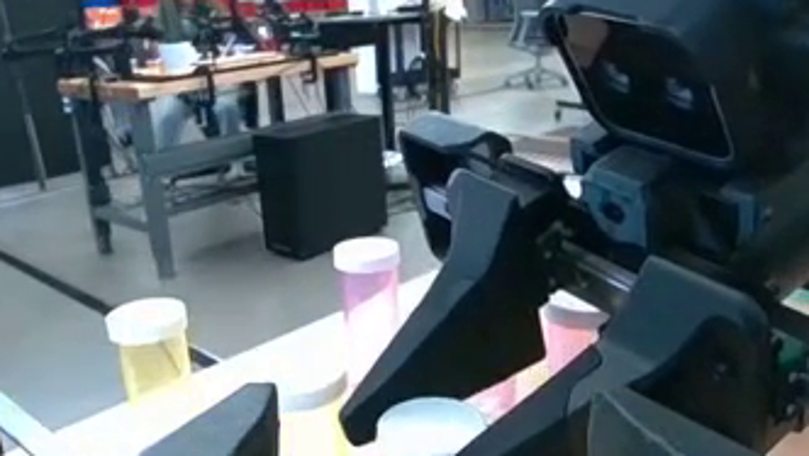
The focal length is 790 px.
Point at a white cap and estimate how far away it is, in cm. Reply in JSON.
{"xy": [147, 320], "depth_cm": 26.9}
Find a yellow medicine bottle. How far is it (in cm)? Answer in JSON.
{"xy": [430, 427], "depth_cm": 20.9}
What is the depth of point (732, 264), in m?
0.204
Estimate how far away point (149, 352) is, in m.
0.266
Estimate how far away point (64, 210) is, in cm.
464.7
